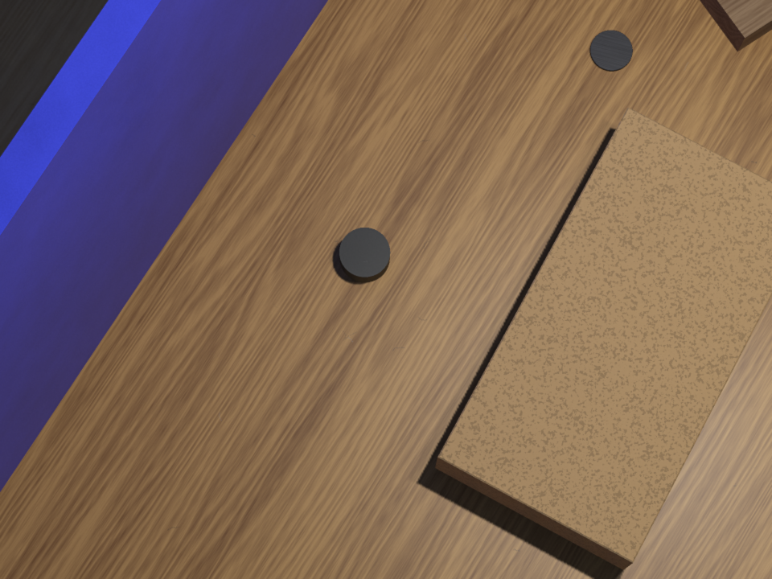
(1) Measure the straight-line distance from the coin located at column 611, row 51 to the box located at column 621, row 342.
(A) 33 centimeters
(B) 19 centimeters
(C) 11 centimeters
Solution: B
(2) Could you figure out which of the point at column 24, row 55 and the coin located at column 611, row 51 is farther away?
(A) the coin located at column 611, row 51
(B) the point at column 24, row 55
Solution: B
(3) In this picture, how far from the camera is the cap located at column 364, row 255?
(A) 271 centimeters
(B) 127 centimeters
(C) 60 centimeters
Solution: B
(4) How far is the box located at column 621, row 342 from where the picture was taken?
(A) 123 centimeters
(B) 59 centimeters
Solution: A
(5) In this photo, does the point at column 533, row 277 lie less than 280 centimeters from the point the shot was taken from?
(A) No
(B) Yes
Solution: B
(6) At what distance from the camera does the point at column 764, row 303 appear?
(A) 124 centimeters
(B) 61 centimeters
Solution: A
